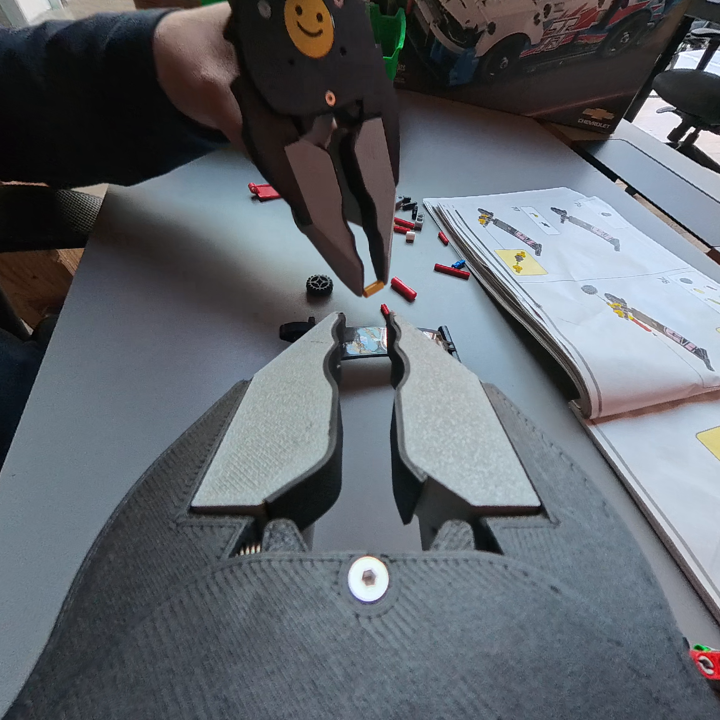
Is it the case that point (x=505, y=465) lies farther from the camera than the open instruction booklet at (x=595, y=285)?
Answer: No.
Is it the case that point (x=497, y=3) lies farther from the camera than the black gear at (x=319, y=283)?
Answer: Yes.
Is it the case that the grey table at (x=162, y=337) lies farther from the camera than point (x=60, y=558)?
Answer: Yes.
